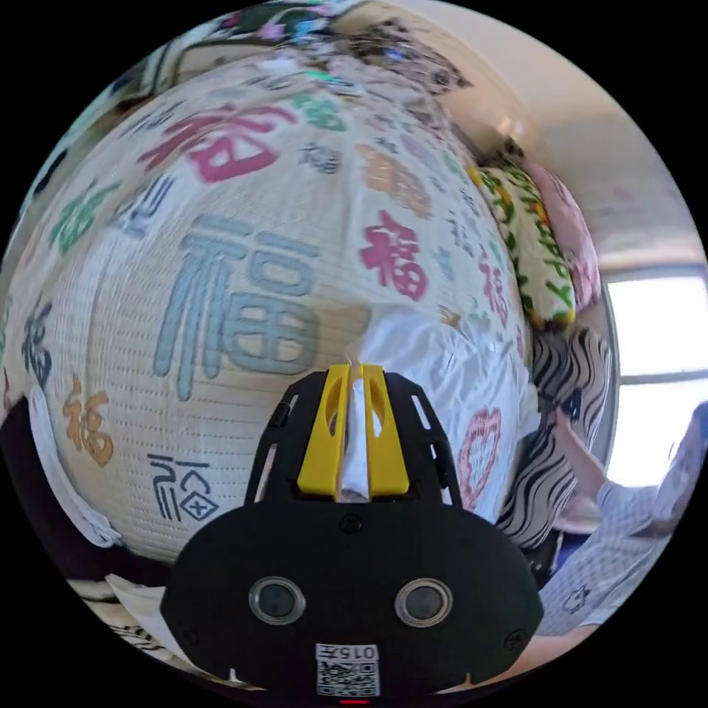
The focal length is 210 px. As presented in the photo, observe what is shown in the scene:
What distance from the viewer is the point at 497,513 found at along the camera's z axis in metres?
0.495

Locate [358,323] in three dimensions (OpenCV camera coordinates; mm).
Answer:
(-2, -31, 172)

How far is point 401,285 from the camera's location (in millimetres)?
211

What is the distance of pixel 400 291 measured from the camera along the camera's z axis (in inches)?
8.23

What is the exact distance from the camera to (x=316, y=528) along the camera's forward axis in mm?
44

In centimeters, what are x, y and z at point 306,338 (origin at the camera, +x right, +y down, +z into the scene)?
(-3.8, -1.6, 14.5)

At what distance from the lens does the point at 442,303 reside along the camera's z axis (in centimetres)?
25.6

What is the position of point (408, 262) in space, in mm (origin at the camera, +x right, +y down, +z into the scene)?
(58, -116, 224)

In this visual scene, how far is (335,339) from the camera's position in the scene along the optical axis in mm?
159

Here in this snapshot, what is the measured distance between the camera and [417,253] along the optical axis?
23.6cm

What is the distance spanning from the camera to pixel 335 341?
0.521 ft

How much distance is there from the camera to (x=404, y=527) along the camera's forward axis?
44 mm
